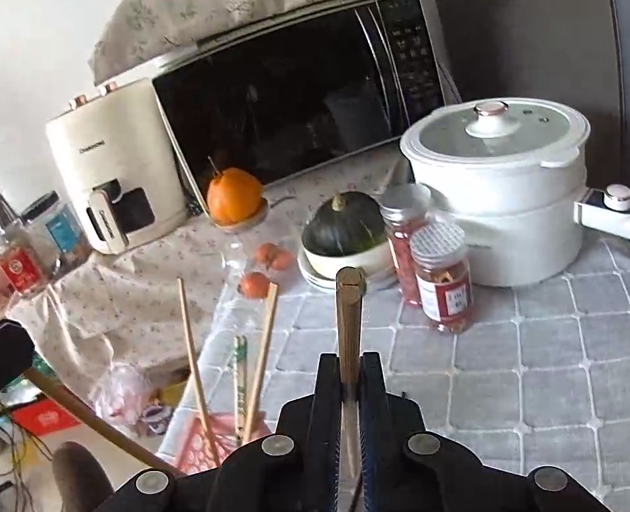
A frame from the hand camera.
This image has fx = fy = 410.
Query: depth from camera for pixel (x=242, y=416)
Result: Around 31.3 cm
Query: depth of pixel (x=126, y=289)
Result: Around 73.2 cm
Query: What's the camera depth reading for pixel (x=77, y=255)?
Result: Around 72.8 cm
